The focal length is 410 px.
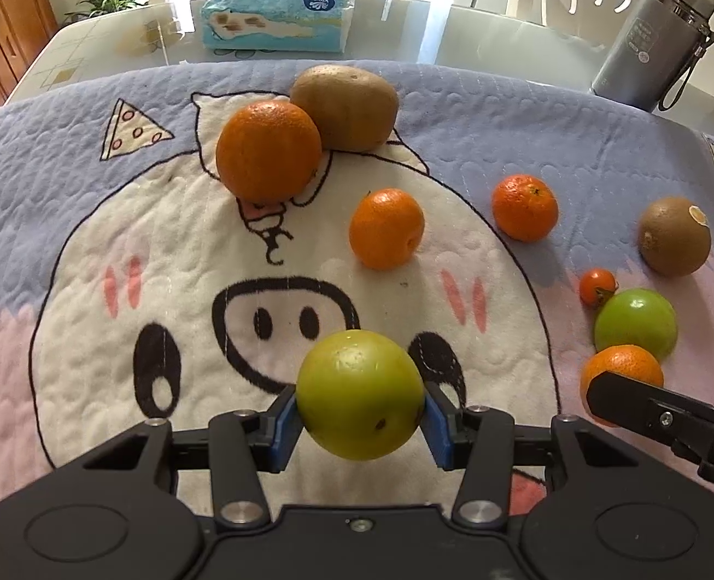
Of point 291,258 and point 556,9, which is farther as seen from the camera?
point 556,9

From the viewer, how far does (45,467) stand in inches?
5.68

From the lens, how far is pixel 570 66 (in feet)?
1.258

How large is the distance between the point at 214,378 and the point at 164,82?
8.64 inches

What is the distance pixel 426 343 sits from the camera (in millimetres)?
197

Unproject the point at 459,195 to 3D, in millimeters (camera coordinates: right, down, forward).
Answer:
(63, -58, 239)

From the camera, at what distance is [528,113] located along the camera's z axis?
27.9 cm

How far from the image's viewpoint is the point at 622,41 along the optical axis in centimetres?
29.6

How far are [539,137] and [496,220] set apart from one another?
105mm

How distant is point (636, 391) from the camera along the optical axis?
0.116 m

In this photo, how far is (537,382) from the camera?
0.194m

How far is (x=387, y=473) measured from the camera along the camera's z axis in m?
0.169

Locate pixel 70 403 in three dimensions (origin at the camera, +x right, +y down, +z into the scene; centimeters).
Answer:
(-14.3, 5.6, 16.0)

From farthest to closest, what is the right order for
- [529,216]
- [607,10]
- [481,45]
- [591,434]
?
[607,10] > [481,45] > [529,216] > [591,434]

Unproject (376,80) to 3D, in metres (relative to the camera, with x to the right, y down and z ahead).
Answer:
(0.012, -0.124, 0.218)

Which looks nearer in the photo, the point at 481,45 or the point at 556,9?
the point at 481,45

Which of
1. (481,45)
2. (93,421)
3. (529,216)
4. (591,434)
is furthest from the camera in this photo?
(481,45)

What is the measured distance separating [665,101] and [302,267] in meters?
0.420

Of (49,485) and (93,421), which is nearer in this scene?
(49,485)

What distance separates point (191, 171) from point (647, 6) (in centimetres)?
43.4

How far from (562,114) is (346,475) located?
0.309 meters

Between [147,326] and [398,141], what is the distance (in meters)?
0.188

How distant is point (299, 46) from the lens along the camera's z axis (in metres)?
0.318
